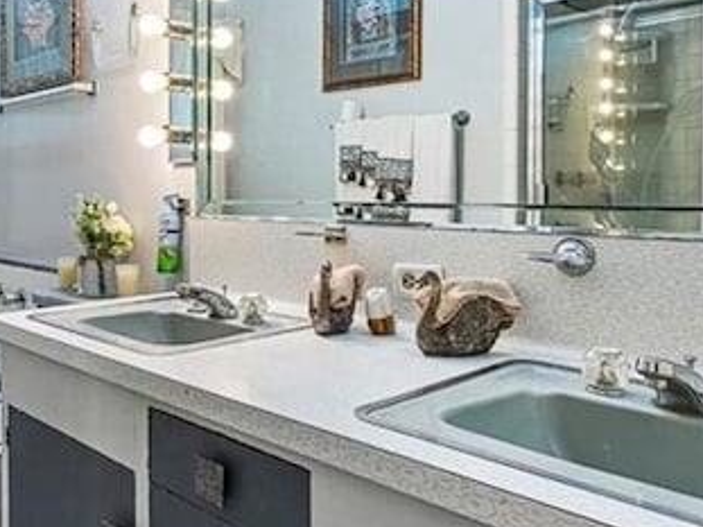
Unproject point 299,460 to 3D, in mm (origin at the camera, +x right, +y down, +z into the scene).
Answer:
(-79, 270, 1029)

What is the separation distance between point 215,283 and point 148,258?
1.26 ft

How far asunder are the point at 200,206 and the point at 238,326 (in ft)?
1.78

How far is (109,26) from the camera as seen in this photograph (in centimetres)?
237

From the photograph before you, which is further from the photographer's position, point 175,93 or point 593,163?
point 175,93

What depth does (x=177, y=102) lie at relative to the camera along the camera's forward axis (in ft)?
7.15

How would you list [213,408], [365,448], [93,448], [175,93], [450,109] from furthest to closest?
1. [175,93]
2. [450,109]
3. [93,448]
4. [213,408]
5. [365,448]

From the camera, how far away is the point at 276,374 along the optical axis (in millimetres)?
1233

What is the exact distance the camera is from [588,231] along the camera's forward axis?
143 centimetres

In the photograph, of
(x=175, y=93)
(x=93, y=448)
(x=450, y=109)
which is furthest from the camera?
(x=175, y=93)

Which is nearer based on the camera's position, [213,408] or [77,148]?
[213,408]

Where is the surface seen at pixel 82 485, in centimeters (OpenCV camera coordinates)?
(-54, 44, 140)

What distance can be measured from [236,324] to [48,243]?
1.40 m

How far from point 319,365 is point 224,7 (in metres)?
1.29

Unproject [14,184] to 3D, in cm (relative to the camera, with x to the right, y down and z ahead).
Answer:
(-148, -34, 291)

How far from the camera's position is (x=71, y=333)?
1479 millimetres

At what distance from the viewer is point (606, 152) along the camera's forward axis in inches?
58.1

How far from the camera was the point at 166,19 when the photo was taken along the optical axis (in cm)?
214

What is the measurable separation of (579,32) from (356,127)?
569mm

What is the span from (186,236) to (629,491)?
1532 mm

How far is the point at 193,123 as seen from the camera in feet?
7.02

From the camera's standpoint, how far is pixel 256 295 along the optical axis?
1.84m

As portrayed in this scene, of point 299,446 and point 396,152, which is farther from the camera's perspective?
point 396,152
